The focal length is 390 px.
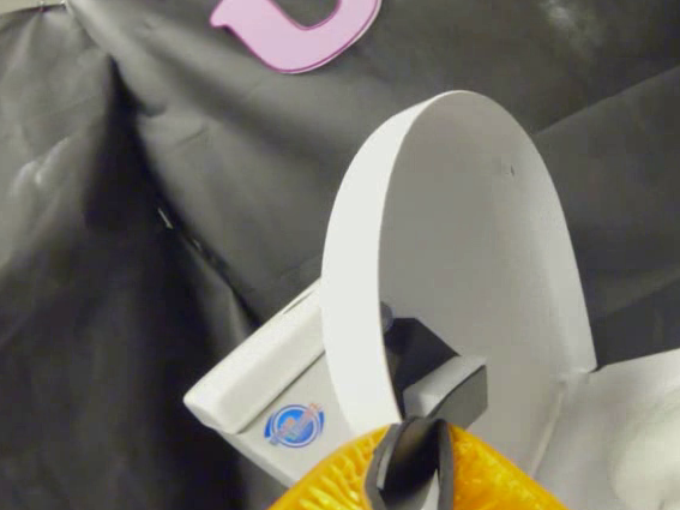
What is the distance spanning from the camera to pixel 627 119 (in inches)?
18.41

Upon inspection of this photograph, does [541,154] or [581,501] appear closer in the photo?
[581,501]

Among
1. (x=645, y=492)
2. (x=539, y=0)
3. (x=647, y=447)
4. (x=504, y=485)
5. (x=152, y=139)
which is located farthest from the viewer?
(x=152, y=139)

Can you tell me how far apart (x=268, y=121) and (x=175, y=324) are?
452mm

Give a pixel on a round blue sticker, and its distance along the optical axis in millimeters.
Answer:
[294, 425], 266 millimeters

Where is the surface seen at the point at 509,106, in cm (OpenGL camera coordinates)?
(25.5, 27.8, -54.3)

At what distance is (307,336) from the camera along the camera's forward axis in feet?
0.991

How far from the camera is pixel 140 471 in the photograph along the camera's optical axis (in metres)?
0.402

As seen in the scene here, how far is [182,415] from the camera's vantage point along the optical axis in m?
0.527

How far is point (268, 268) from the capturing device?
0.820 metres

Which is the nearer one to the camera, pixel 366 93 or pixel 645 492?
pixel 645 492

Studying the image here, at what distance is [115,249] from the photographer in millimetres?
618

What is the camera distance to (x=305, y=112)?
67.3cm

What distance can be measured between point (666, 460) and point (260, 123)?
2.730 ft

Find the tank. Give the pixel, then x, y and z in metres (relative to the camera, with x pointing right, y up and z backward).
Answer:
(253,379), at (-0.066, -0.101, -0.269)

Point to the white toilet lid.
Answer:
(475, 234)

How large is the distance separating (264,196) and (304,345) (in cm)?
52.4

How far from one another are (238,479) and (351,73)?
783mm

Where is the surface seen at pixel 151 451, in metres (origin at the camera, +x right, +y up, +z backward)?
(-0.281, -0.298, -0.437)

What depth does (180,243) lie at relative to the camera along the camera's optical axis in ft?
2.610
